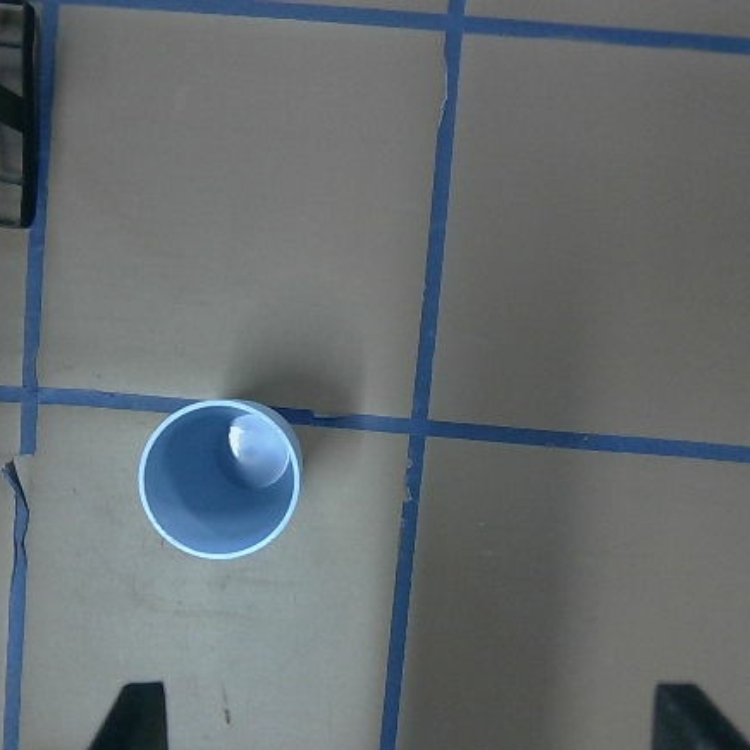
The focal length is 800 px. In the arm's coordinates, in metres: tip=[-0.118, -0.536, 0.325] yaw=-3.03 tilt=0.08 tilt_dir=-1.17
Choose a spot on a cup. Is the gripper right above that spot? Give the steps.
Cup: at (221, 468)
Where the gripper would land: (379, 491)
Error right in the image ≈ -0.097 m
Error up in the image ≈ 0.016 m
Image right, in the arm's axes = (cos(yaw), sin(yaw)) = (cos(-3.03), sin(-3.03)) = (-0.994, -0.111)
Image up, in the arm's axes = (-sin(yaw), cos(yaw)) = (0.111, -0.994)
Move = error right × image right + error up × image up = -0.097 × (-0.994, -0.111) + 0.016 × (0.111, -0.994) = (0.098, -0.005) m
New position = tip + move = (-0.118, -0.536) + (0.098, -0.005) = (-0.020, -0.541) m
Length of the move = √(0.098² + (-0.005)²) = 0.098 m
Lined up (within 0.02 m)? 0.098 ≥ 0.02, so no
